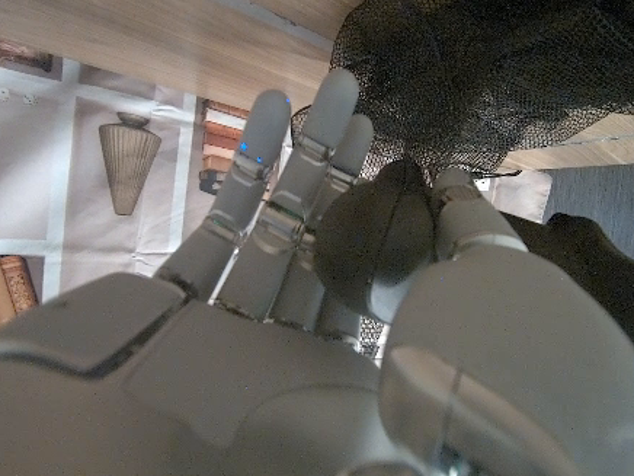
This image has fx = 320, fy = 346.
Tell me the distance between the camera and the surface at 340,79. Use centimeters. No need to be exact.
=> 12 cm.
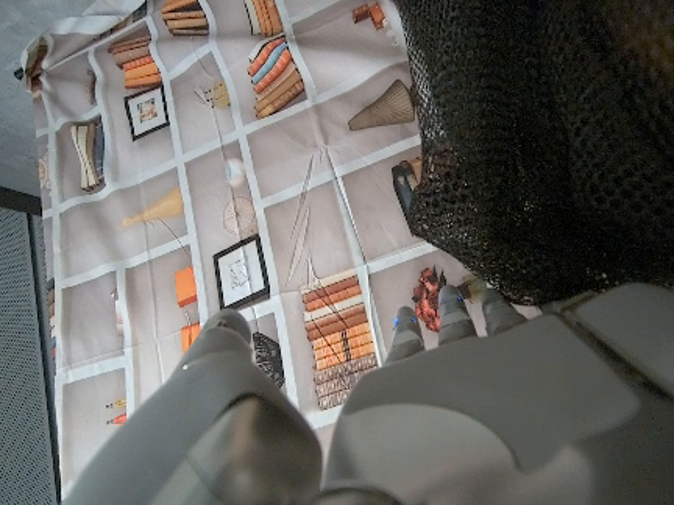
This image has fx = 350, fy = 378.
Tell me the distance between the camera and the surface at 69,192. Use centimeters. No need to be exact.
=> 84 cm.
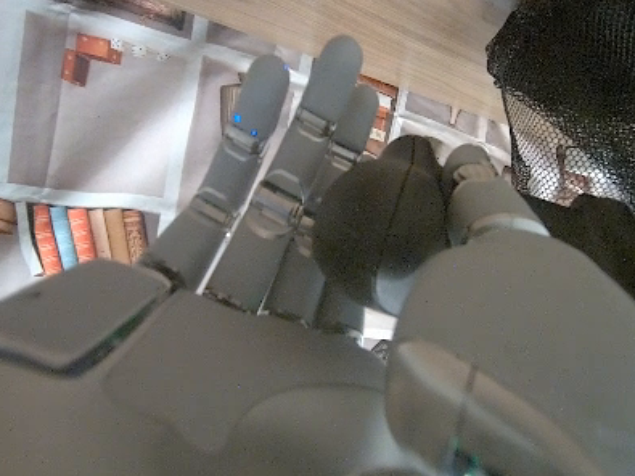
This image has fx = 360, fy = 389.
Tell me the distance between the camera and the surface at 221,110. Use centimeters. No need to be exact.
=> 49 cm.
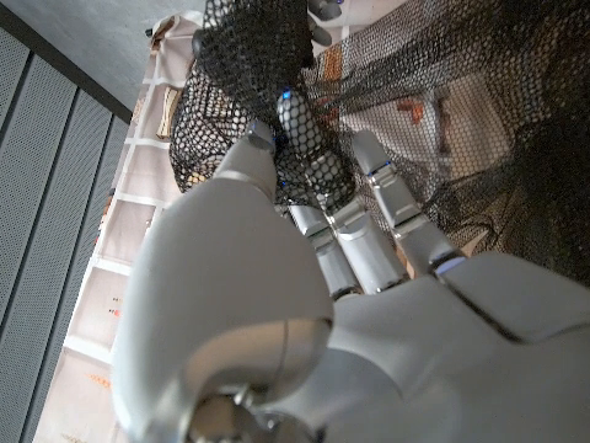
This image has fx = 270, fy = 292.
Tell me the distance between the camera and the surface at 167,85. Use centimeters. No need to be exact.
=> 85 cm.
